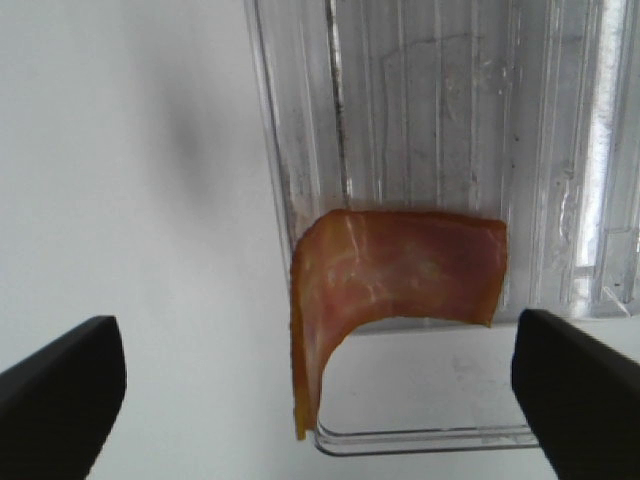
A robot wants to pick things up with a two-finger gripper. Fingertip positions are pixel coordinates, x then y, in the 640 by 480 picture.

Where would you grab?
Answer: [[221, 311], [400, 325]]

